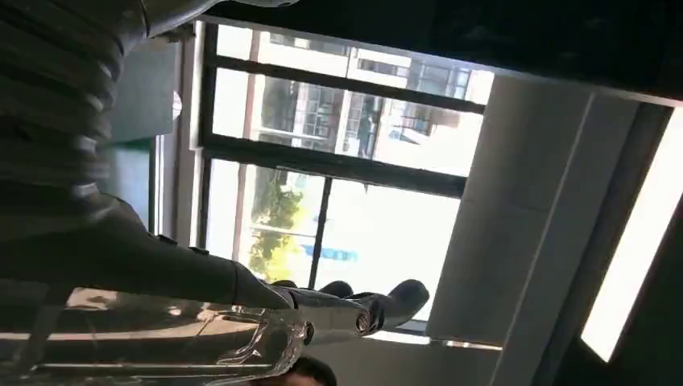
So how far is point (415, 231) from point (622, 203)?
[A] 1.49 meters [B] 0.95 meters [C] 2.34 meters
A
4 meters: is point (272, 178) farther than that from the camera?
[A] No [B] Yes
A
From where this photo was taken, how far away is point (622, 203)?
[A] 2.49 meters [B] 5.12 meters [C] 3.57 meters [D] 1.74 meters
A
